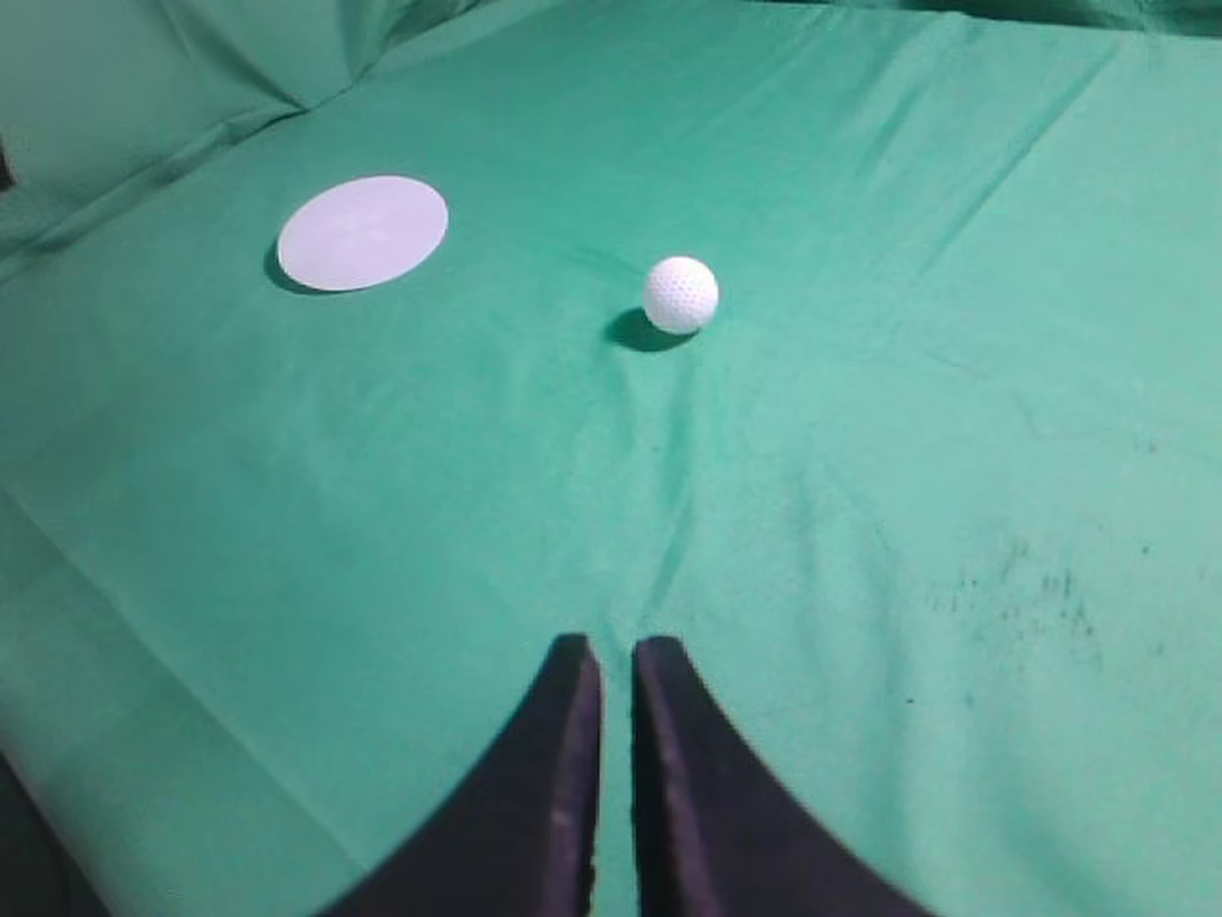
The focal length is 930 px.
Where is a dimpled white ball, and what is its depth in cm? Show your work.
Location: (680, 287)
Edge pixels: (681, 256), (681, 333)
Apparent size = 333 - 256 = 77 px
Real size ≈ 4.0 cm
Distance from the camera = focal length * real size / apparent size = 930 * 4.0 / 77 = 48.3 cm
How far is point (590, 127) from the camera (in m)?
0.702
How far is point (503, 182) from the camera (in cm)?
67.2
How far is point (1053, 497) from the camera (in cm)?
37.2
